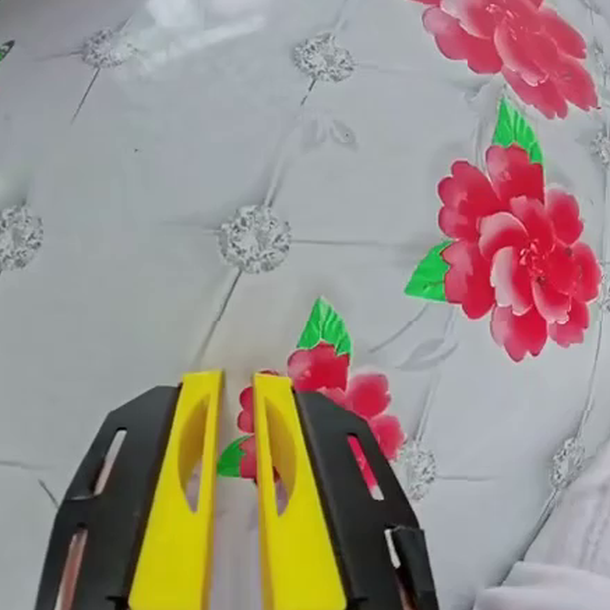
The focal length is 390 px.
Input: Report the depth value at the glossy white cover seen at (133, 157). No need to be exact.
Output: 17 cm.
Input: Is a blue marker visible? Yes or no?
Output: No.
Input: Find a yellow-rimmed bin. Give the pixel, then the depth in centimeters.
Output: Not in view.
